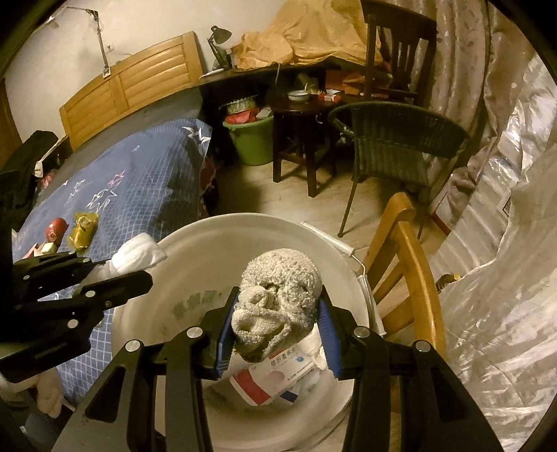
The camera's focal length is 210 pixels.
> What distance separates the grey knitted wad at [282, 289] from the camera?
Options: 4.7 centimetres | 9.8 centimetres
9.8 centimetres
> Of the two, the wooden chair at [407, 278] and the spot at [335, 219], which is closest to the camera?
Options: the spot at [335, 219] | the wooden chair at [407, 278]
the wooden chair at [407, 278]
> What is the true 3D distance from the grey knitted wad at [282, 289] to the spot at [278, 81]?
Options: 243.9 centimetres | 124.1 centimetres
124.1 centimetres
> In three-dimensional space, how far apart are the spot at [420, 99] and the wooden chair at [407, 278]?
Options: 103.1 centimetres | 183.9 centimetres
103.1 centimetres
